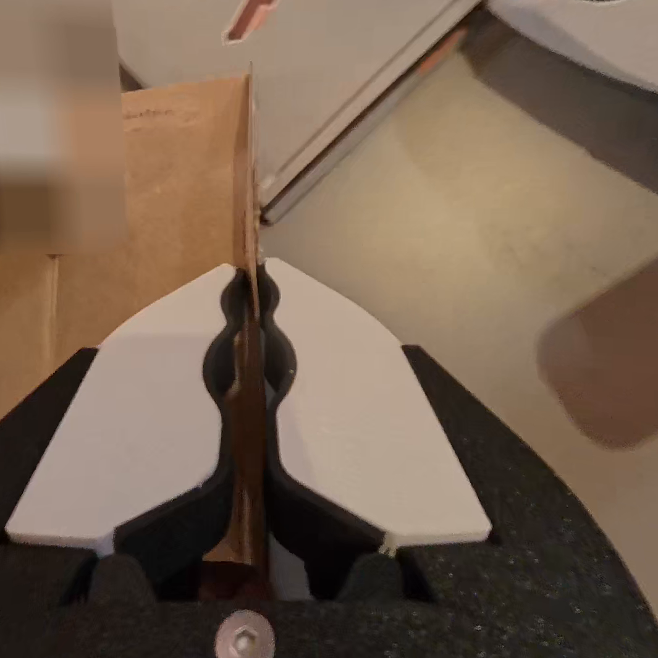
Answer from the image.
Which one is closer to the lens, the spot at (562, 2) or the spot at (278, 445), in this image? spot at (278, 445)
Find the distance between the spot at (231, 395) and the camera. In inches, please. 6
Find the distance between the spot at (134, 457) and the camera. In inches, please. 3
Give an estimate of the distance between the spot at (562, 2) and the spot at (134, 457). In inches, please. 6
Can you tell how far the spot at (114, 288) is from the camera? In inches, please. 6
